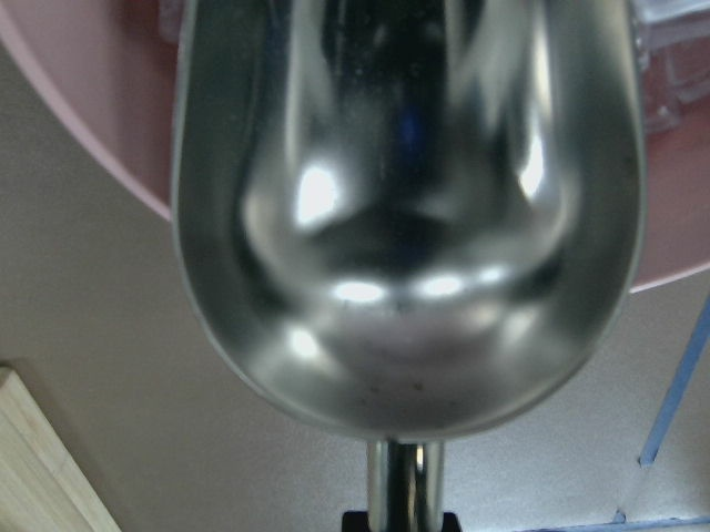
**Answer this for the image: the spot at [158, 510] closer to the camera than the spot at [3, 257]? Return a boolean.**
false

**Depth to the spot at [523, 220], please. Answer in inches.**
4.1

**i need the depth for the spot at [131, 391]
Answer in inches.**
10.5

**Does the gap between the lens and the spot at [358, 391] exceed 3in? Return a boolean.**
true

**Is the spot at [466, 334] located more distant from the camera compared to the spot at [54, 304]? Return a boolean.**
false

